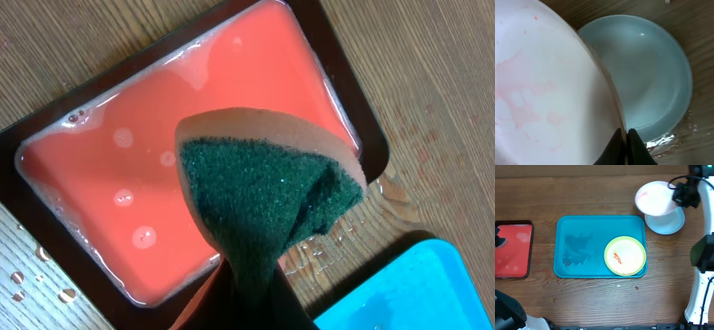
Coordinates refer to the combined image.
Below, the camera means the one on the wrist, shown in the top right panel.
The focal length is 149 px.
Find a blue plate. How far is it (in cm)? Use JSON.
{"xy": [649, 78], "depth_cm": 21.5}
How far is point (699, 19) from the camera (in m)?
0.182
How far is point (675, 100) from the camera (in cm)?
21.8
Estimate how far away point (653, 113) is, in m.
0.230
